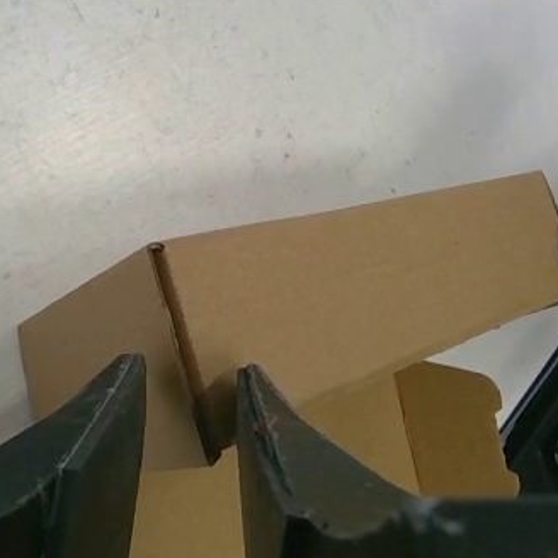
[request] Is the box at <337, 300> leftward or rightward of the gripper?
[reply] right
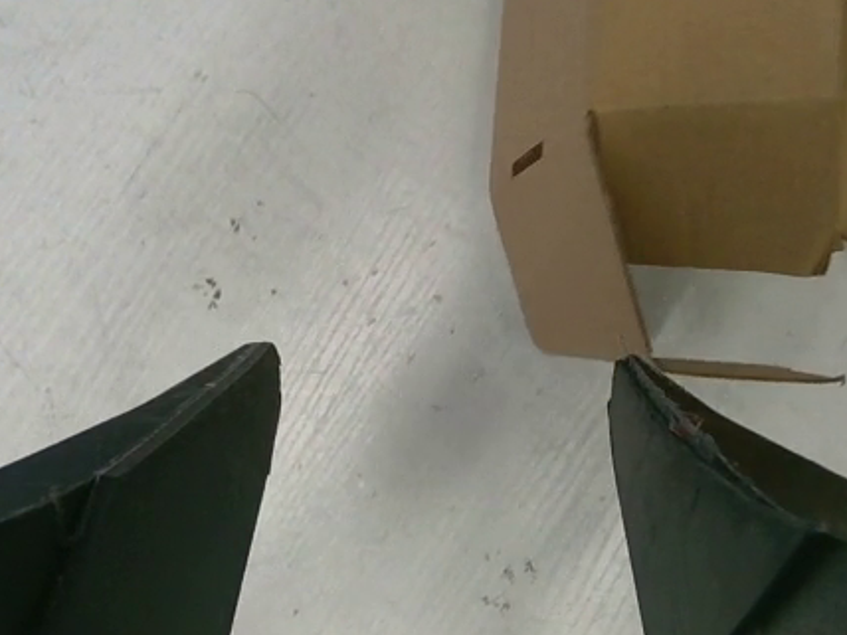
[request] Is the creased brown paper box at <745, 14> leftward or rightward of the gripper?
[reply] right
